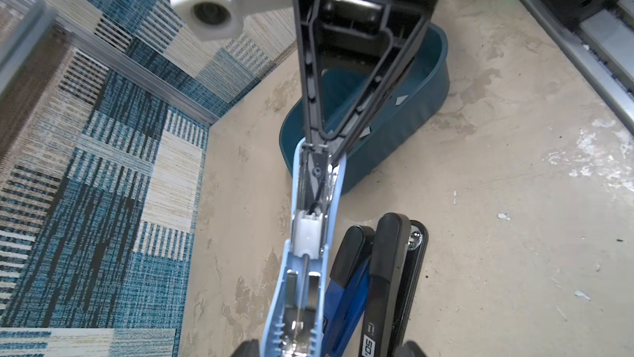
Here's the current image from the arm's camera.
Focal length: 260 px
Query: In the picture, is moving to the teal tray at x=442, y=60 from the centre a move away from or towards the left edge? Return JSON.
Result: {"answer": "away from"}
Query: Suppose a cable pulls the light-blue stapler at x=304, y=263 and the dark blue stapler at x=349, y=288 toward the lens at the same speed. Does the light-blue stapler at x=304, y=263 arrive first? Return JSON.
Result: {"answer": "yes"}
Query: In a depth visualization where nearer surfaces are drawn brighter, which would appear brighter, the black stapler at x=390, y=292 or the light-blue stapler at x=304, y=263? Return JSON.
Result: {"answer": "the light-blue stapler"}
